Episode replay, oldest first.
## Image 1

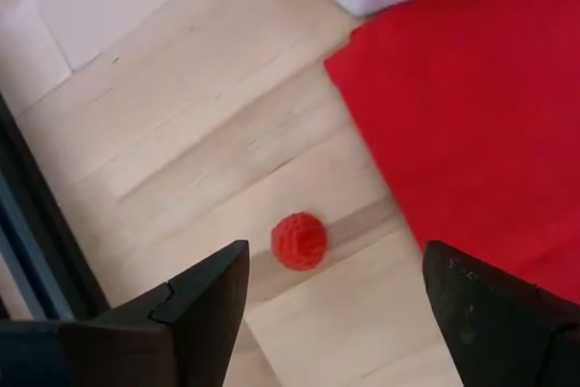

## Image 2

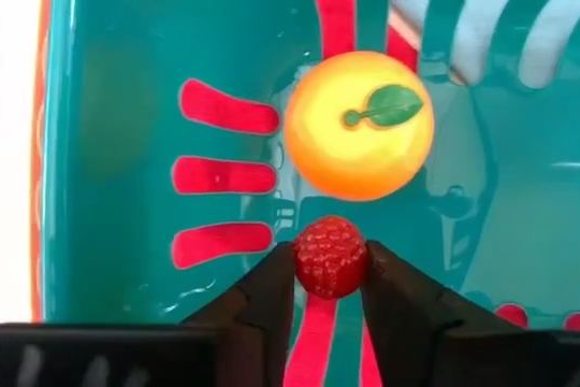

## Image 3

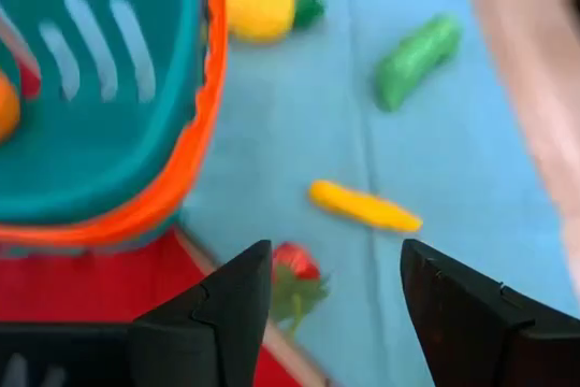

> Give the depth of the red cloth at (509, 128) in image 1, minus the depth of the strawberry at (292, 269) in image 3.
-39 mm
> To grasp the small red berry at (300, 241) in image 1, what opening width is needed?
about 23 mm
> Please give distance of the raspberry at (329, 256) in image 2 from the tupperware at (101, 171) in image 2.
about 64 mm
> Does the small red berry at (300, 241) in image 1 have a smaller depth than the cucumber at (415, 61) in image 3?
yes
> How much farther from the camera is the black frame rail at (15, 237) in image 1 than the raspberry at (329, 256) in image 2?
55 mm
